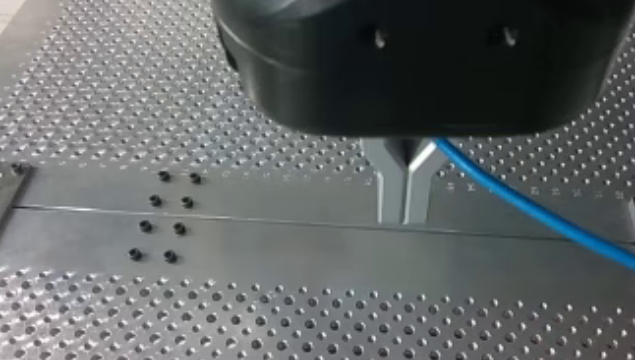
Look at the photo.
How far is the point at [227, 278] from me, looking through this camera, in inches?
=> 20.2 inches
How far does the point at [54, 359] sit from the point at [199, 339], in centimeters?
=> 11.0 centimeters
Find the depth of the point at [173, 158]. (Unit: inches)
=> 23.8 inches
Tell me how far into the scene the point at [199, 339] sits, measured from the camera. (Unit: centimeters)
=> 47.7 centimeters
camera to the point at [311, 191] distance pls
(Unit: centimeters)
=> 57.1 centimeters
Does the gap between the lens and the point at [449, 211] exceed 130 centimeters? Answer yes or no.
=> no
